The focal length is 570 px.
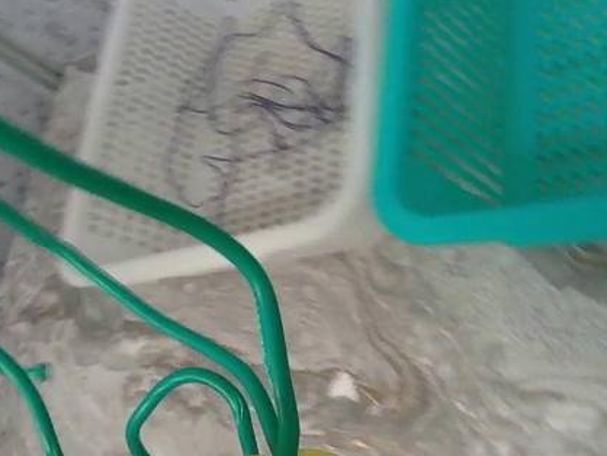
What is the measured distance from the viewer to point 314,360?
14.84 inches

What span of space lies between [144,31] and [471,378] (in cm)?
40.3

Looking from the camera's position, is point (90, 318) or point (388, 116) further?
point (90, 318)

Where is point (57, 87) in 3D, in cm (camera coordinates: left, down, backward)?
(36.8, -20.9, -84.2)

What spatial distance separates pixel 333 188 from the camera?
41.6 centimetres

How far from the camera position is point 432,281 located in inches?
13.75

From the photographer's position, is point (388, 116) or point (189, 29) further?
point (189, 29)

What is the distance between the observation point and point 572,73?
0.343m

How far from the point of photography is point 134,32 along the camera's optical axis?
1.655ft

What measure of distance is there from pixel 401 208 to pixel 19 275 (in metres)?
0.572

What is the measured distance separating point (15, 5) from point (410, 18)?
62.8cm

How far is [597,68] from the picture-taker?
336mm

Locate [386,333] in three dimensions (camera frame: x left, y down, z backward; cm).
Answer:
(-5.2, 6.6, -35.3)

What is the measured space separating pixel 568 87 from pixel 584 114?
2.1 centimetres

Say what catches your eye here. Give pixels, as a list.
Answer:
- green cable (273, 359)

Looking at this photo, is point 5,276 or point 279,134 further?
point 5,276

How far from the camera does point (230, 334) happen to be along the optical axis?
430 mm

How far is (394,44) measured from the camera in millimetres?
294
